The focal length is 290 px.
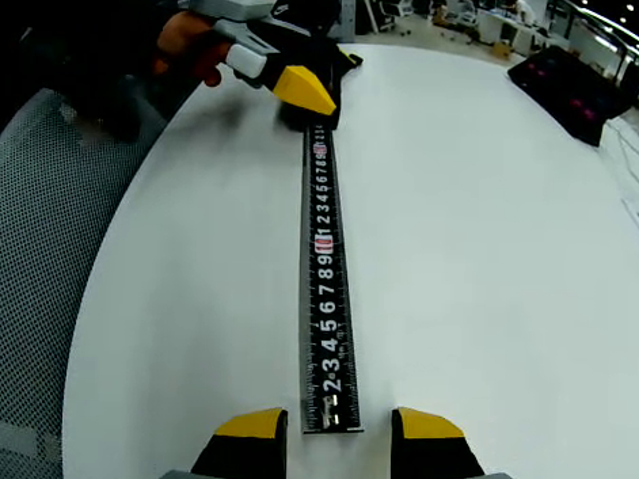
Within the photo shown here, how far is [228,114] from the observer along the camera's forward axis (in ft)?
1.001

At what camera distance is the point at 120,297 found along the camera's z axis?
168mm

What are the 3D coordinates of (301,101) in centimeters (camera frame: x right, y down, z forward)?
(-1.6, -11.7, 22.3)

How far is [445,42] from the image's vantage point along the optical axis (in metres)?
2.843

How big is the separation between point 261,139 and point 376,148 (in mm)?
108

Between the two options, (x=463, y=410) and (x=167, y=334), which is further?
(x=167, y=334)

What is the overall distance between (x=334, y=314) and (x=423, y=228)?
3.49 inches

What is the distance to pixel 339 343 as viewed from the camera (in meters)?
0.133

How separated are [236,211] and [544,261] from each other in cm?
23.2

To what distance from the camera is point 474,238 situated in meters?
0.179

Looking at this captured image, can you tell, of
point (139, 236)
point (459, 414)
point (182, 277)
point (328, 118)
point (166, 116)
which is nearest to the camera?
point (459, 414)

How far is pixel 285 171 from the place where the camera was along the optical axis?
0.227 meters

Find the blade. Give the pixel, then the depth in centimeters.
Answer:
[326,276], 15.7 centimeters

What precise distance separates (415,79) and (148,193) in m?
0.351

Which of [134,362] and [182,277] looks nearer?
[134,362]

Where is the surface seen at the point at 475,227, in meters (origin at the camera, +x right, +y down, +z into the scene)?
(0.111, -0.011, 0.185)

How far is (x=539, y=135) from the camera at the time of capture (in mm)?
267

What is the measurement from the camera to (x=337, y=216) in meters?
0.186
